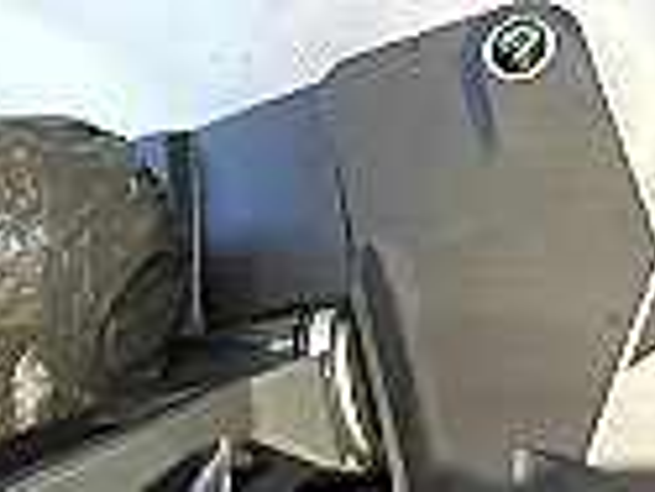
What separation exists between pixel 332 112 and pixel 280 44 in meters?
0.40

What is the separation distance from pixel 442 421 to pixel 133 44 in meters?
0.84

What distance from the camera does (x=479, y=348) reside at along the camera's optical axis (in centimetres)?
37.8

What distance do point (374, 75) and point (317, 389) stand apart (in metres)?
0.28

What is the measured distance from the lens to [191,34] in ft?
2.75

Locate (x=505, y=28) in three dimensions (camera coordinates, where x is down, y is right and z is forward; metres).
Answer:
(-0.180, 0.147, 0.395)

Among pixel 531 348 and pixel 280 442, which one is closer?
pixel 280 442

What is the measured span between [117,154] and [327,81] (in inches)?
8.32

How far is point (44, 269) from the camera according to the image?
26.8 centimetres

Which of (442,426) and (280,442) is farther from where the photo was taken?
(442,426)

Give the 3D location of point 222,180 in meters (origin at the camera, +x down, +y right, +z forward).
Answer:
(-0.074, -0.119, 0.533)

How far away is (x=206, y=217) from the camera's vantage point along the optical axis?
1.733 ft

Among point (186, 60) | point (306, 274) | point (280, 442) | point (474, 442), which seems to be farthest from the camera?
point (186, 60)

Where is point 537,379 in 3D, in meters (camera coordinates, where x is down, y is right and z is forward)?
(0.102, 0.159, 0.365)

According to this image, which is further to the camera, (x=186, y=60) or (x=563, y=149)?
(x=186, y=60)

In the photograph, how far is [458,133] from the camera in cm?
40.2

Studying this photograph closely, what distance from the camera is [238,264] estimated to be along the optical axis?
49.8 cm

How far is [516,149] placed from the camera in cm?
38.7

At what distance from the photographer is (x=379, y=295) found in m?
0.40

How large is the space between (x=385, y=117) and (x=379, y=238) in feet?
0.36

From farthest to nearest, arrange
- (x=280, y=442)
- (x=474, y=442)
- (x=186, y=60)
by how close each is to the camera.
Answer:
(x=186, y=60) → (x=474, y=442) → (x=280, y=442)

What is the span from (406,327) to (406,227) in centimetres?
8.4

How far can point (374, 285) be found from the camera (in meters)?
0.40
